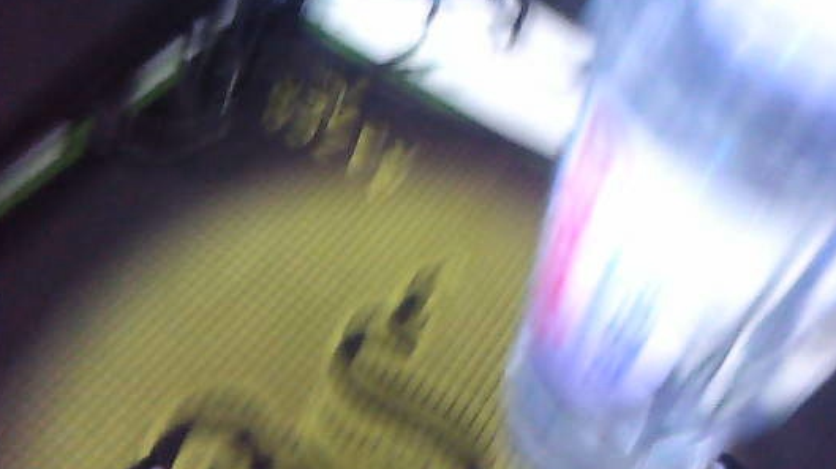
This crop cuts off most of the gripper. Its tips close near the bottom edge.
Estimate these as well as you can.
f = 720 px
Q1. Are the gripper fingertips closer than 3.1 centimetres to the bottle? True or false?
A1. false

